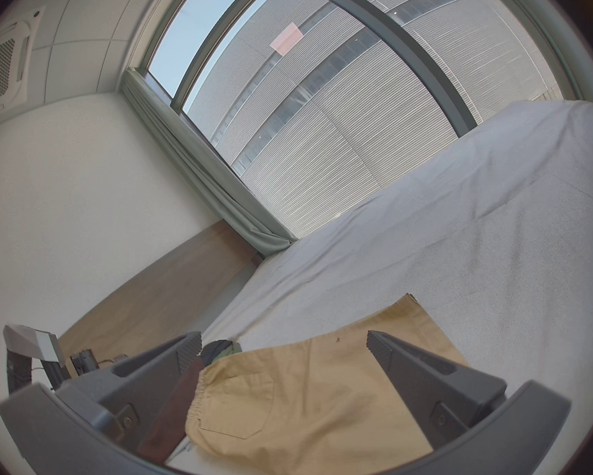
> What depth does the camera see the spot at (182, 209) at? A rough figure will do. Don't use digits.
One hundred thirteen centimetres
> Check if the spot at (310, 151) is closer to camera than the spot at (376, 257).
No
> Report the point-to-point distance between the spot at (424, 123) and the spot at (310, 151). A rough figure will do. Don't use digits.
Sixty-six centimetres
> how far apart the spot at (132, 136) and the spot at (179, 115)
A rough figure will do. Don't use digits.
Forty-four centimetres
